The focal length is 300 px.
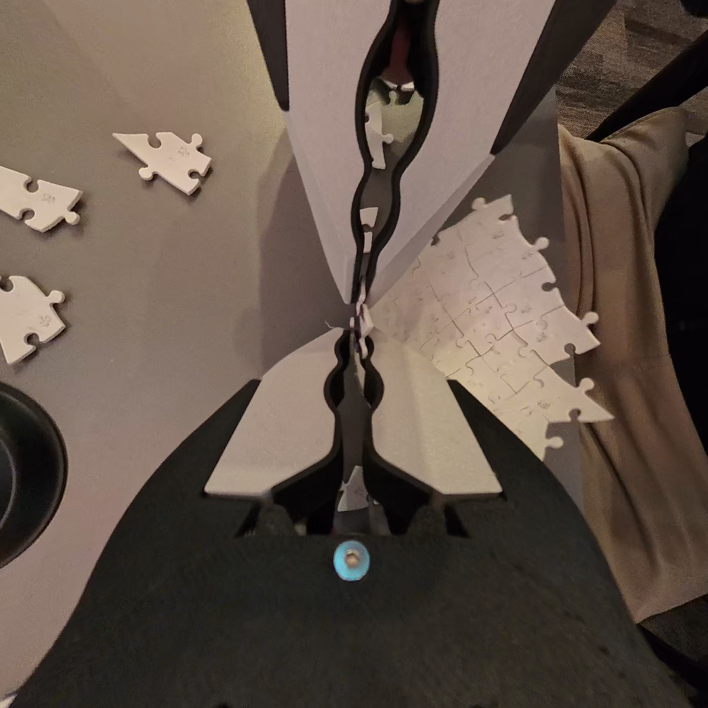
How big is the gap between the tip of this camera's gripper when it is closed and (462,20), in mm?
103

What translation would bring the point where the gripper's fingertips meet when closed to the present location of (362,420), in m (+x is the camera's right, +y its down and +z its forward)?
(0.005, 0.049, 0.032)

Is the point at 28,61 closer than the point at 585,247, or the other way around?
the point at 28,61

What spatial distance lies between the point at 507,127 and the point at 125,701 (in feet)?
0.430

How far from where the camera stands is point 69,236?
5.57 inches

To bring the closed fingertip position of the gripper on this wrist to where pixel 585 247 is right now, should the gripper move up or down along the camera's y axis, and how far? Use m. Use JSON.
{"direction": "up", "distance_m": 0.085}

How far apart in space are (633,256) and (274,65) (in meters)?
0.328

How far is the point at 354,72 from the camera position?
0.246 feet

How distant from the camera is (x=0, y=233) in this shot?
135 mm

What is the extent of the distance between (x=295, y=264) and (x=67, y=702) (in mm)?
162

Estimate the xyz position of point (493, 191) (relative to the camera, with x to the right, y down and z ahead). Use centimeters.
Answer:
(9.7, -11.2, 20.5)

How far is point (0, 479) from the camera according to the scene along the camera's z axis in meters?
0.122

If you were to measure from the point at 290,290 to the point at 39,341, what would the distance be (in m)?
0.116

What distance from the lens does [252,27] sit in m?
0.167

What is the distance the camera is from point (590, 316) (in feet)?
0.498

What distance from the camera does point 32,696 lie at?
0.129ft

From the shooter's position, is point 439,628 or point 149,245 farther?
point 149,245

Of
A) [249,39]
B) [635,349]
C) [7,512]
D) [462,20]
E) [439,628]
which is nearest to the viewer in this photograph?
[439,628]

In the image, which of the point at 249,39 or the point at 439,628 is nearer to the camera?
the point at 439,628

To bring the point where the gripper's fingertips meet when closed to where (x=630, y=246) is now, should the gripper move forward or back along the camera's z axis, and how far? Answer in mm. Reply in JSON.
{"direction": "forward", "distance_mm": 122}

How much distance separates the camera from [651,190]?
26.4 cm

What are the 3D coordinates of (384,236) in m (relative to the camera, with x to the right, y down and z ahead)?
(0.010, -0.040, 0.102)

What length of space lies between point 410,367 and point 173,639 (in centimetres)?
8.1

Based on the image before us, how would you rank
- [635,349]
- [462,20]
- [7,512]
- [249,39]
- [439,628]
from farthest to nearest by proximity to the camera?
1. [635,349]
2. [249,39]
3. [7,512]
4. [462,20]
5. [439,628]

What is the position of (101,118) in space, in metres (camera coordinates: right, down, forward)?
(-0.124, -0.116, 0.147)

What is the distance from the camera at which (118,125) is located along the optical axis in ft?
0.487

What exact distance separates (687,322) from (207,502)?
13.40 inches
